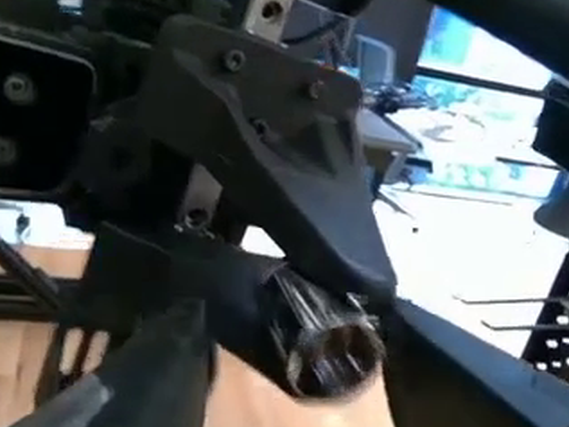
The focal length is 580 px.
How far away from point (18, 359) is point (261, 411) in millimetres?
268

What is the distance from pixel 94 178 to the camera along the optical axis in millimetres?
161

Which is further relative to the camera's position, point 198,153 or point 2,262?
point 2,262

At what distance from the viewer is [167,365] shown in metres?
0.075

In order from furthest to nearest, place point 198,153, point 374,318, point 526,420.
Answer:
point 198,153 → point 374,318 → point 526,420

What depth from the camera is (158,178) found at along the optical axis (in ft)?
0.535

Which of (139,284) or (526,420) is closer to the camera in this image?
(526,420)

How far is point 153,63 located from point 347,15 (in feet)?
0.206

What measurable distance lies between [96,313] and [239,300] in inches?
1.70

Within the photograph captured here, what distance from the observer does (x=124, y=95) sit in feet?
0.546

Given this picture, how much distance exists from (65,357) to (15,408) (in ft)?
1.436

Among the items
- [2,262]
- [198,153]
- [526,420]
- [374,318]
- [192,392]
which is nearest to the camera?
[526,420]

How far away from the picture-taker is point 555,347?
52.2cm

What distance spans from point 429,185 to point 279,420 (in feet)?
9.540

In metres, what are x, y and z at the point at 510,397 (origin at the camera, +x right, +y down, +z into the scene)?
(0.026, 0.021, 0.068)

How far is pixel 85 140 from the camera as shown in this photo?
160 mm

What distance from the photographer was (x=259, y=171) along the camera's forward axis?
0.126 metres

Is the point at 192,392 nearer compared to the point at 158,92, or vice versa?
the point at 192,392

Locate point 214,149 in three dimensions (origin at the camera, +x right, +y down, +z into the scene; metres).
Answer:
(-0.016, -0.015, 0.133)

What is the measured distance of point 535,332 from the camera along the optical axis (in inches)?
21.28

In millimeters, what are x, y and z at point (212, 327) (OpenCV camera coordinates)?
(-17, 27, 135)

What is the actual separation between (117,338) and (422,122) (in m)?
2.295

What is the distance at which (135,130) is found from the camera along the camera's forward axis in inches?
6.19
